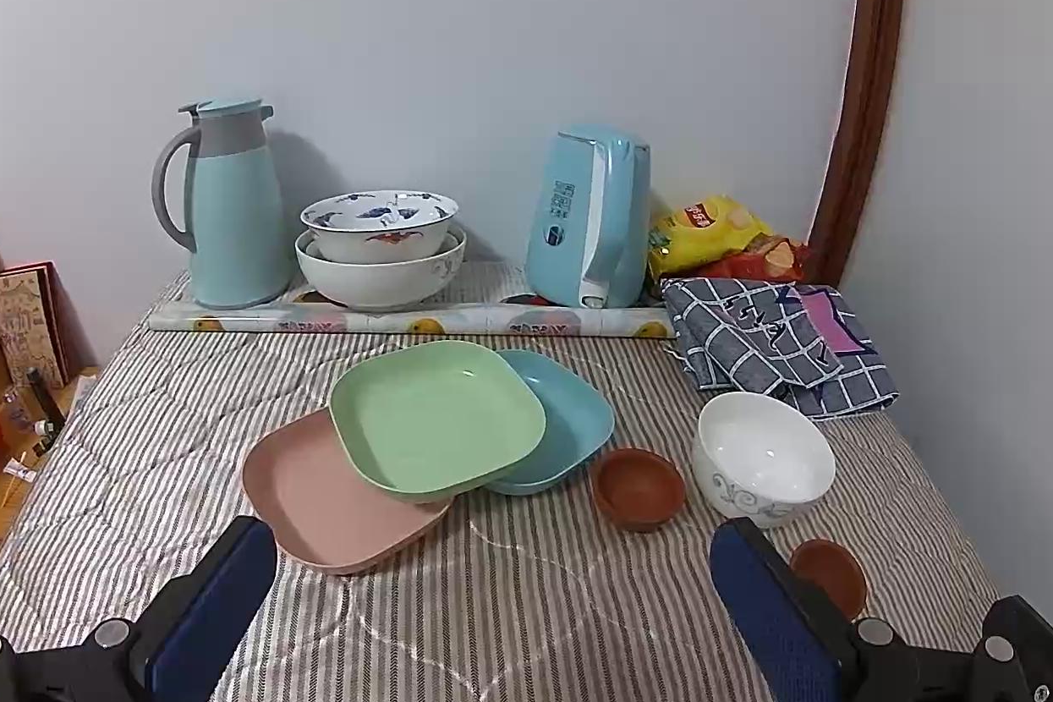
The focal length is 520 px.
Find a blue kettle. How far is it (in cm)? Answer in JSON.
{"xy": [589, 217], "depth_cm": 53.7}
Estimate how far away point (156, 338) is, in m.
0.509
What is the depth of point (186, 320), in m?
0.517
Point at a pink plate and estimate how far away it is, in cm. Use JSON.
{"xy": [335, 505], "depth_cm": 36.0}
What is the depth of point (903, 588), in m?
0.312
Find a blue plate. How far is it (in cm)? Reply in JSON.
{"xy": [572, 416], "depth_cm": 44.8}
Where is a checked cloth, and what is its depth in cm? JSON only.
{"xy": [775, 336], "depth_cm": 52.7}
